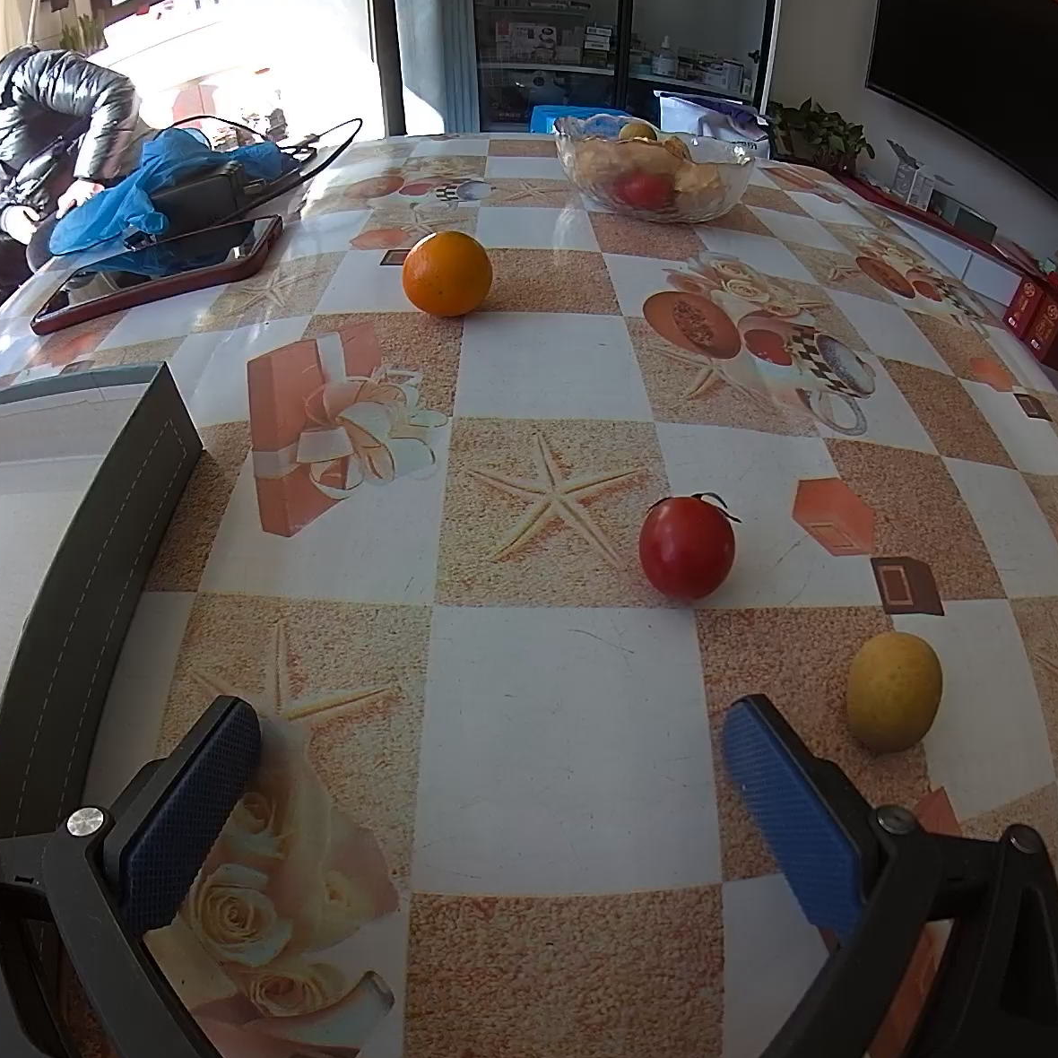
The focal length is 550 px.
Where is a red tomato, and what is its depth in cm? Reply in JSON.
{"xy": [684, 543], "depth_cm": 11.6}
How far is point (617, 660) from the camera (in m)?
0.120
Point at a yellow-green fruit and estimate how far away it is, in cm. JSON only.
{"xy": [894, 685], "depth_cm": 9.3}
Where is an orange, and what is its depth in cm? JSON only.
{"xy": [446, 268], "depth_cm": 18.0}
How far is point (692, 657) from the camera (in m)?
0.120
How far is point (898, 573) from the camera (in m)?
0.131
